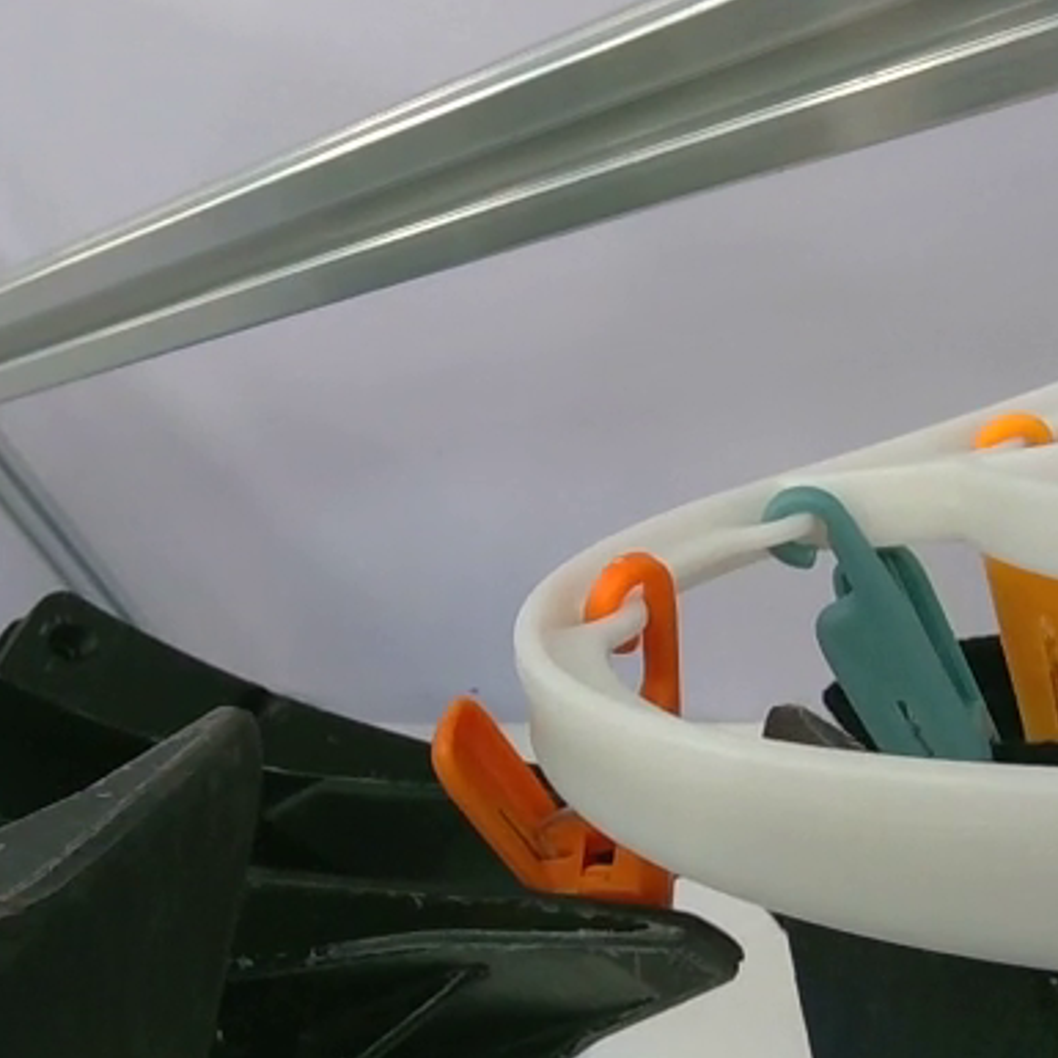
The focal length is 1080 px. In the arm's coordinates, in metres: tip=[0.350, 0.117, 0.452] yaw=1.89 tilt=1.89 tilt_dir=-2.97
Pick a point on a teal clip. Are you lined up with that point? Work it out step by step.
Teal clip: at (886, 641)
Going straight down, the gripper lands at: (576, 861)
Offset right in the picture ≈ 0.056 m
Offset up in the picture ≈ 0.031 m
Picture right, in the arm's axes = (cos(yaw), sin(yaw)) = (cos(1.89), sin(1.89)) = (-0.314, 0.949)
Picture up, in the arm's axes = (-sin(yaw), cos(yaw)) = (-0.949, -0.314)
Move = offset right × picture right + offset up × picture up = 0.056 × (-0.314, 0.949) + 0.031 × (-0.949, -0.314) = (-0.047, 0.043) m
New position = tip + move = (0.350, 0.117) + (-0.047, 0.043) = (0.303, 0.160) m
Length of the move = √((-0.047)² + 0.043²) = 0.064 m
Lined up (within 0.02 m)? 0.064 ≥ 0.02, so no
